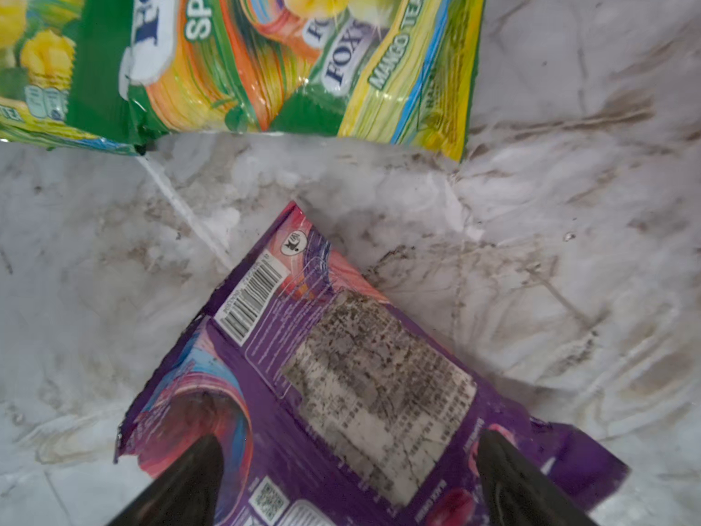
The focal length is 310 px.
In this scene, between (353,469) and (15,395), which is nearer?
(353,469)

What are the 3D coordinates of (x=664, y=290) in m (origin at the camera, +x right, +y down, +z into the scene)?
(0.123, 0.010, 0.120)

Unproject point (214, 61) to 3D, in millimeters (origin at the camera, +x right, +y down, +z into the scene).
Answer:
(-51, -70, 118)

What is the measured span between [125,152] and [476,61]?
15.9 centimetres

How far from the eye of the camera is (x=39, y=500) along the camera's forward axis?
0.529ft

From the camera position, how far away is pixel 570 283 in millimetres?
126

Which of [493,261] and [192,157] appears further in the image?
[192,157]

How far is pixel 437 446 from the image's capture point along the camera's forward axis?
10.0 centimetres

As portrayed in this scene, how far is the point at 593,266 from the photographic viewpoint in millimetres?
125

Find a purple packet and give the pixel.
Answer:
[345,369]

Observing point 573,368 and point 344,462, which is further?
point 573,368

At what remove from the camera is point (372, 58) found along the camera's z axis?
110 mm

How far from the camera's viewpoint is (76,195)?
16.6cm

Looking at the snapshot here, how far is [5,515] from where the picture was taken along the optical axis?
16.4 cm

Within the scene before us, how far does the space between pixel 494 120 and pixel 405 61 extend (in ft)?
0.16

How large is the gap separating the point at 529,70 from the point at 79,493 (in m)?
0.29

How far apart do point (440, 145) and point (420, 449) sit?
9.9 centimetres

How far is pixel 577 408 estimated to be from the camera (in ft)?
0.40
